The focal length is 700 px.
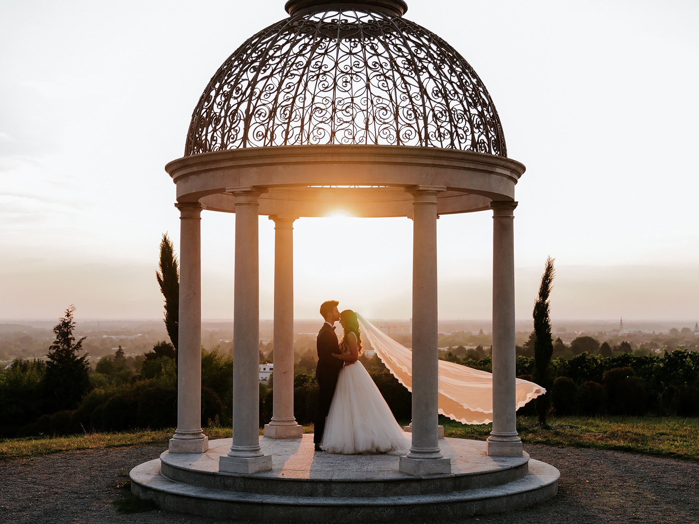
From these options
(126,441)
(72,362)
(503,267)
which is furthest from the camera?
(72,362)

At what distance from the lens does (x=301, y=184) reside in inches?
555

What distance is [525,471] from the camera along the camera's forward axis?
50.5 ft

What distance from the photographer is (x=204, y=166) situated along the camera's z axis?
1495cm

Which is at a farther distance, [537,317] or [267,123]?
[537,317]

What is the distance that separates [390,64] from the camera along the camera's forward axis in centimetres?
1468

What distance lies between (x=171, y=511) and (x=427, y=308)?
6390 mm

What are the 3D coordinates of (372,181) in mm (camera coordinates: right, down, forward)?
(459, -1599, 13929)

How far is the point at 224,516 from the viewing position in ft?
42.7

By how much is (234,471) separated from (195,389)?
354cm

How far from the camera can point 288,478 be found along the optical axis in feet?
43.9

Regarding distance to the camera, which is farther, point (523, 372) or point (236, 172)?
point (523, 372)

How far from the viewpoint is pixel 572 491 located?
50.5 feet

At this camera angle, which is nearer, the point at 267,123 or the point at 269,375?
the point at 267,123

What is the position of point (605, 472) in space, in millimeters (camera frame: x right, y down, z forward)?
(6381, 5255, 17629)

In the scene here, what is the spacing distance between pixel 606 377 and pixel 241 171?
21097 mm

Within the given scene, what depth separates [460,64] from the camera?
16.0 metres

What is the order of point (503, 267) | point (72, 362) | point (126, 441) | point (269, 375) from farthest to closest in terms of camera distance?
1. point (269, 375)
2. point (72, 362)
3. point (126, 441)
4. point (503, 267)

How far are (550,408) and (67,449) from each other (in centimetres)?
1891

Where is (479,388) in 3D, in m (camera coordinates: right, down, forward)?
(3.49, 3.38, 18.87)

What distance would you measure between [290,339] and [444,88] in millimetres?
8172

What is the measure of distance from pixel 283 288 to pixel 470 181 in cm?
657

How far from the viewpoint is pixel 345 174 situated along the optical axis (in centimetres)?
1393
